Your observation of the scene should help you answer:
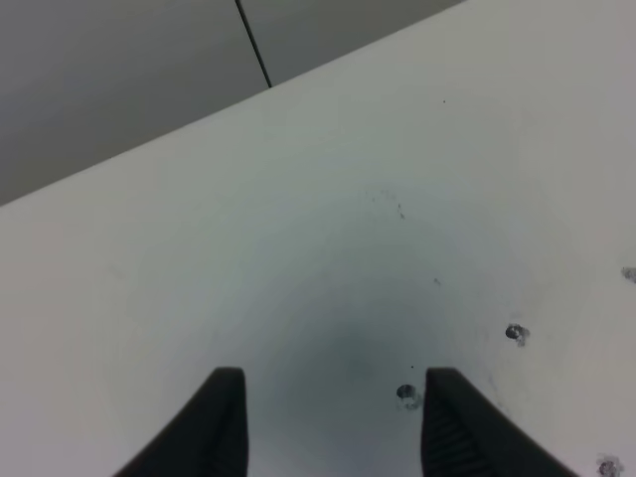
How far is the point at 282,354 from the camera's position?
33.1 centimetres

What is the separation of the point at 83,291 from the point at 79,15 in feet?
0.636

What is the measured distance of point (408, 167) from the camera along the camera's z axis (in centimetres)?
35.0

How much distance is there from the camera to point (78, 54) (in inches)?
17.64

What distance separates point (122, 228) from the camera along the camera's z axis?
0.375 m

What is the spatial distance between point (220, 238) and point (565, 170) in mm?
198

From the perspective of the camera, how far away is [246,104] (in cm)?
38.5

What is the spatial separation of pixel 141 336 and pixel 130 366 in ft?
0.057

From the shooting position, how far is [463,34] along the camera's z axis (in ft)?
1.201

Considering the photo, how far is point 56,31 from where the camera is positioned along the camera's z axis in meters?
0.425

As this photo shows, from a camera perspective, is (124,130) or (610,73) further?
(124,130)

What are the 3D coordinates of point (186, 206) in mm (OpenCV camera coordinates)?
(-81, -19, 371)

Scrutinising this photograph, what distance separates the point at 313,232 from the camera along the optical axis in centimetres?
35.0

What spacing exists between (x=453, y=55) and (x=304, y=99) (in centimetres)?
9.4

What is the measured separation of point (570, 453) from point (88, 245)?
0.959ft

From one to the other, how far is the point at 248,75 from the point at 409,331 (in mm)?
303

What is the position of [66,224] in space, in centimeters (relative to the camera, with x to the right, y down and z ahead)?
(-15.9, -0.9, 38.4)

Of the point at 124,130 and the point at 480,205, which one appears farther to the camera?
the point at 124,130

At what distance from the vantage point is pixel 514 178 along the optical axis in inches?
13.15

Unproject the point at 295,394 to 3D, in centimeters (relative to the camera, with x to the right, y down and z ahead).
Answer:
(-1.2, 8.3, 32.3)

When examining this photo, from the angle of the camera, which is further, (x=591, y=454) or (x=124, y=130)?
(x=124, y=130)
